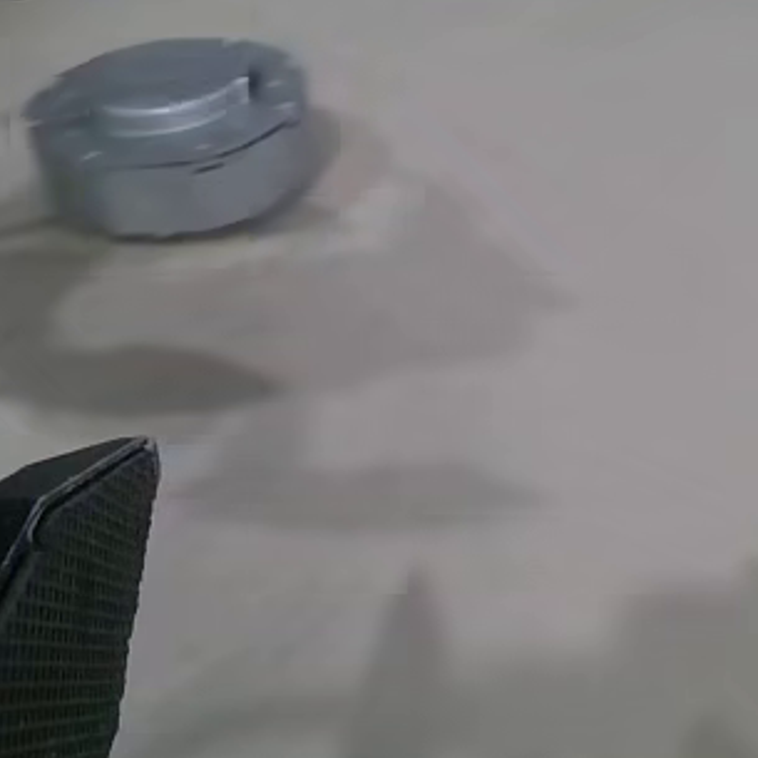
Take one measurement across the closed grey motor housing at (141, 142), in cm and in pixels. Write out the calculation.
Physical size ≈ 8.2 cm
Endpoints: (34, 154), (306, 124)
Apparent size = √((306 − 34)² + (154 − 124)²) = 274 px
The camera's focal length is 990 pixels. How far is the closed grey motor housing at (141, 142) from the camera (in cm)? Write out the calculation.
Depth = focal length × physical size / apparent size = 990 × 8.2 / 274 = 29.6 cm
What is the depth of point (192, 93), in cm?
28.8
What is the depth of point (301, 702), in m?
0.188
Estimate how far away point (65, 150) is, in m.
0.289
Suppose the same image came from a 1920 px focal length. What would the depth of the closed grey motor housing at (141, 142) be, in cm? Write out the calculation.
Depth = focal length × physical size / apparent size = 1920 × 8.2 / 274 = 57.5 cm
